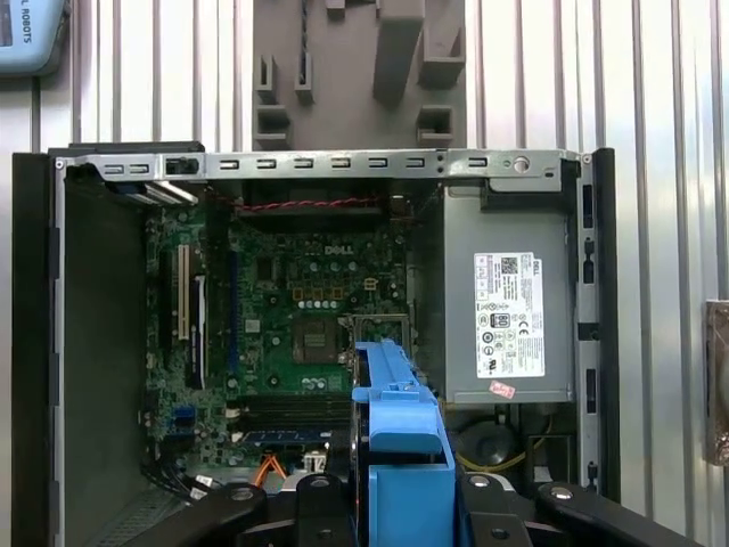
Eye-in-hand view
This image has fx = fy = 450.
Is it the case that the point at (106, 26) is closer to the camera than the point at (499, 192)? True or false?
false

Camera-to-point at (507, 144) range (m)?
about 0.444 m

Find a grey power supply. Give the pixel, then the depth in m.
(507, 309), 0.281 m

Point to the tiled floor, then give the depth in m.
I don't see the tiled floor anywhere in the frame.

